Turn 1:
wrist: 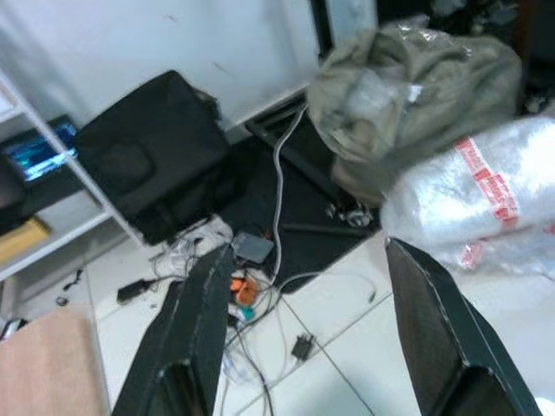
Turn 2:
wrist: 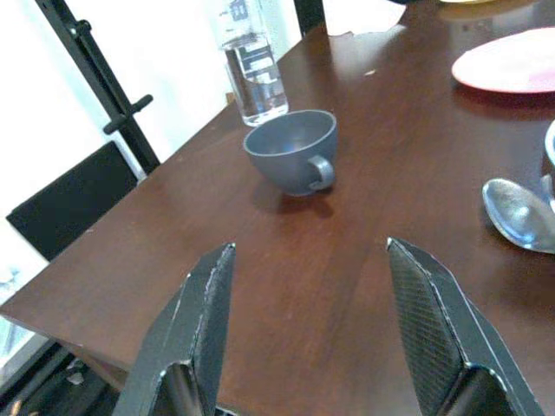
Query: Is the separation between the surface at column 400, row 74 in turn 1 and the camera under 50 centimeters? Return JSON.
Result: {"value": false}
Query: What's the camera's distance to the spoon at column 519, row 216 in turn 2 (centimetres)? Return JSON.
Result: {"value_cm": 25.4}
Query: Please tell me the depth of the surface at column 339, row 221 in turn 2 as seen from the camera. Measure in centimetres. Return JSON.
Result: {"value_cm": 32.4}
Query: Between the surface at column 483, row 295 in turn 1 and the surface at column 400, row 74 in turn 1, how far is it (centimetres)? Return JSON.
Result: {"value_cm": 63.8}
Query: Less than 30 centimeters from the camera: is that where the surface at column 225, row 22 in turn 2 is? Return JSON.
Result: {"value": false}
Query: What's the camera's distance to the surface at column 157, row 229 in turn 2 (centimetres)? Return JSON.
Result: {"value_cm": 40.3}
